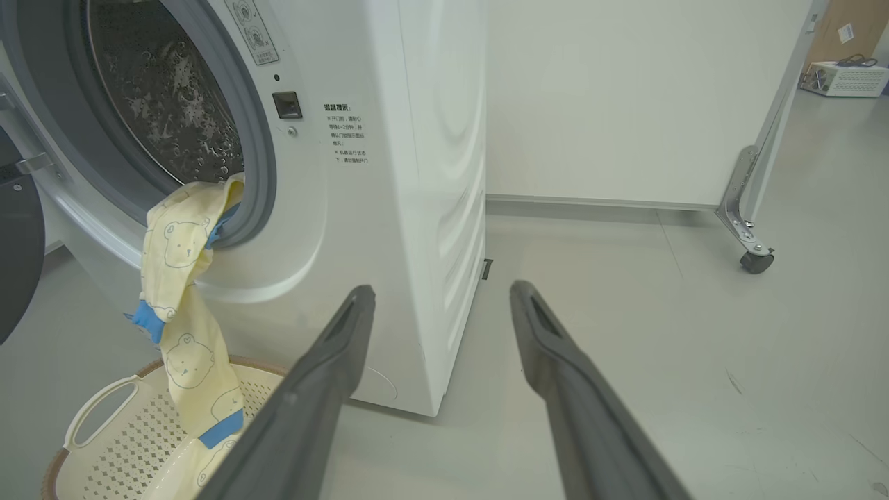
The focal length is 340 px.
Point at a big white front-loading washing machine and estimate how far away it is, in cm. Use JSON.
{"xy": [316, 94], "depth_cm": 25.3}
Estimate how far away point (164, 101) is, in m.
0.514
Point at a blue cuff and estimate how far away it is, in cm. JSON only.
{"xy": [230, 424], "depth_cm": 48.4}
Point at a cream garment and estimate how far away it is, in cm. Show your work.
Position in the image: (174, 317)
Endpoints: (187, 433), (188, 184)
Span in pixels = √((188 − 187)² + (433 − 184)²) = 249 px
Actual span ≈ 33.1 cm
Distance = focal length × actual span ÷ span in pixels = 340 × 33.1 ÷ 249 = 45.2 cm
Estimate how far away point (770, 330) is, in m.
0.604
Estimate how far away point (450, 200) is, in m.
0.448
